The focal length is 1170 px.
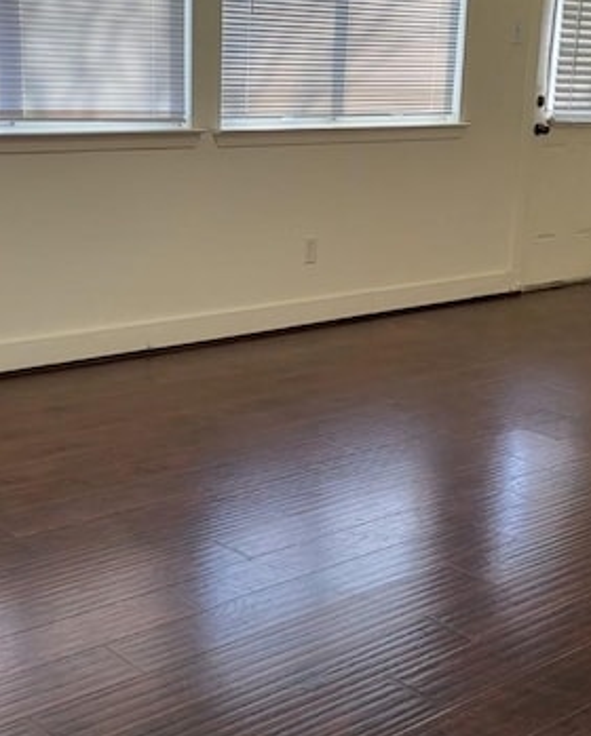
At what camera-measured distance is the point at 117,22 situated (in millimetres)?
4780

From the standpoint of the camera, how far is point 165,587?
9.88ft

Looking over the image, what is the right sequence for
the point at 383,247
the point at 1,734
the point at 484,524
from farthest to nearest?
the point at 383,247, the point at 484,524, the point at 1,734

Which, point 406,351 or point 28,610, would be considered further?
point 406,351

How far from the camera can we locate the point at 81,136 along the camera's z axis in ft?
15.5

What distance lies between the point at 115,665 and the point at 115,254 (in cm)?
263

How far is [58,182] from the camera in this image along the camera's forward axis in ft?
15.5

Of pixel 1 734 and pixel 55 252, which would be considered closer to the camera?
pixel 1 734

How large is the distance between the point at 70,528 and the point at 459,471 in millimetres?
1319

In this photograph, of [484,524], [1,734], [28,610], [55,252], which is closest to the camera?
[1,734]

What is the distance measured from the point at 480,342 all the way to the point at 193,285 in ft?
4.64

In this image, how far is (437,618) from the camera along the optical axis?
2890 millimetres

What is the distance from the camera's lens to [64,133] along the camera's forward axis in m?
4.69

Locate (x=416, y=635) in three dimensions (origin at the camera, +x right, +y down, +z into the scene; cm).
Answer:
(29, 65, 281)

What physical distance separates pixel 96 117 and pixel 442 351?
188 centimetres

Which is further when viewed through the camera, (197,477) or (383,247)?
(383,247)

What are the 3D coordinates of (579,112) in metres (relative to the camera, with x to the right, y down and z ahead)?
(1.65, -1.48, 6.85)

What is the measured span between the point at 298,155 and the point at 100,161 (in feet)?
3.43

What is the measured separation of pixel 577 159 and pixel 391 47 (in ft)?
5.46

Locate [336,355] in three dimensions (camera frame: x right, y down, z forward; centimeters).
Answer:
(19, -6, 529)

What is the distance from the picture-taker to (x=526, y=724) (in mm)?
2449

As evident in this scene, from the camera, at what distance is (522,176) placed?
6578mm

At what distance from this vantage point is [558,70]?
6.63m
